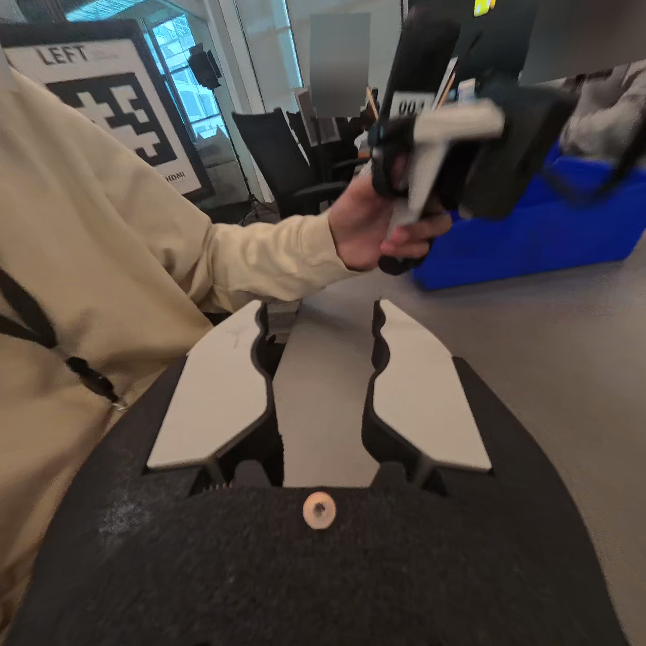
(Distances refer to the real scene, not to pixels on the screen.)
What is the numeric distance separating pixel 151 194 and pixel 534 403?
1.608 ft

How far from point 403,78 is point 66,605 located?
1.099ft

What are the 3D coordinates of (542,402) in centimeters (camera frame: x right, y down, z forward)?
(19.2, 7.0, 23.7)

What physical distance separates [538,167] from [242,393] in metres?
0.171

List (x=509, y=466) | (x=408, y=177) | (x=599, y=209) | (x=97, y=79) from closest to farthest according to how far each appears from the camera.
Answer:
1. (x=509, y=466)
2. (x=408, y=177)
3. (x=599, y=209)
4. (x=97, y=79)

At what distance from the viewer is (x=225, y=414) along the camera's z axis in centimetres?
7.1

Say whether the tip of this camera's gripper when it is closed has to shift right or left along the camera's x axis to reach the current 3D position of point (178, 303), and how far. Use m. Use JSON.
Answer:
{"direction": "left", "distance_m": 0.202}

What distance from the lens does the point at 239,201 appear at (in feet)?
14.540

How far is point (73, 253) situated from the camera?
287 mm

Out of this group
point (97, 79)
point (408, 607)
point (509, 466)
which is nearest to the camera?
point (408, 607)

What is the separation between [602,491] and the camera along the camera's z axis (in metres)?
0.180

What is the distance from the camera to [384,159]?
0.654 feet

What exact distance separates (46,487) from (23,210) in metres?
0.258

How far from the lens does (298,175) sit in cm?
137.0

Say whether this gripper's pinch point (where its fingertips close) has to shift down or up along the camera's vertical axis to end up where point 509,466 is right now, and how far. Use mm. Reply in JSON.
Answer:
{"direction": "down", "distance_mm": 42}

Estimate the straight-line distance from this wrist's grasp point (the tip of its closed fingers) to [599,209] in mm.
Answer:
394

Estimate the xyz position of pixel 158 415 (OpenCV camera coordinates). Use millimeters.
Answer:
(-43, 24, 70)

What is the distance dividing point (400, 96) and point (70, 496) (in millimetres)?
324

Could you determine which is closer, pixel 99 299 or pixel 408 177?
pixel 408 177

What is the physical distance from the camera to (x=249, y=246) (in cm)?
38.7

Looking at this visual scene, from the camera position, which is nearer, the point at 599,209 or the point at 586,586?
the point at 586,586

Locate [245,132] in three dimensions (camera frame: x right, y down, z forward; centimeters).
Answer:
(-32.3, -79.4, 112.7)

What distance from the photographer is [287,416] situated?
287 millimetres

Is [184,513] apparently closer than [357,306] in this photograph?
Yes

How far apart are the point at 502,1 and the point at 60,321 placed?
4.214m

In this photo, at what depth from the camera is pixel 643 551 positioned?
15.5 cm

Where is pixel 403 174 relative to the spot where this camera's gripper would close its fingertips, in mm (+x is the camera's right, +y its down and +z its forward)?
(62, -104, 65)
